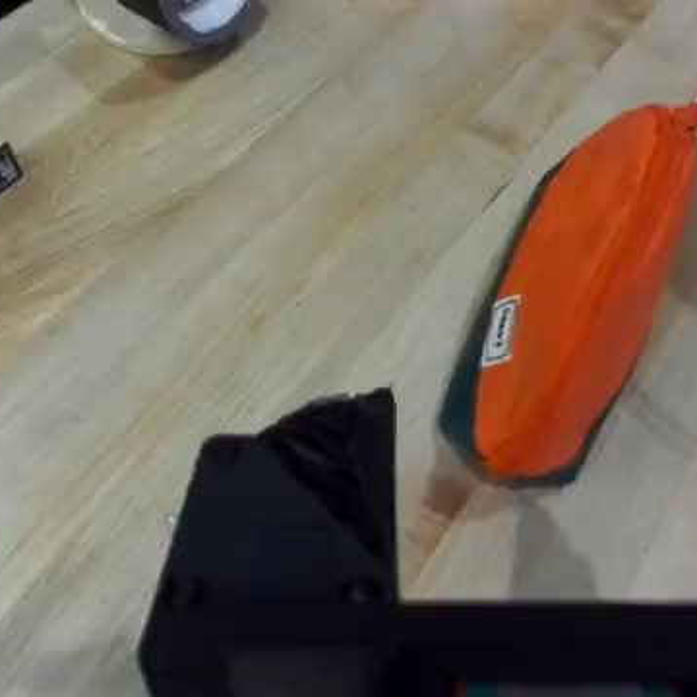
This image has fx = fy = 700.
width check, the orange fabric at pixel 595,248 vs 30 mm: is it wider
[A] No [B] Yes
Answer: B
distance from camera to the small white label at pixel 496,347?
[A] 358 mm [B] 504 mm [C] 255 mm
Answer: A
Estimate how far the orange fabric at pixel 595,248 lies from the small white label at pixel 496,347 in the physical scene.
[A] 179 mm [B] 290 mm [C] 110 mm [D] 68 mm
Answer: D
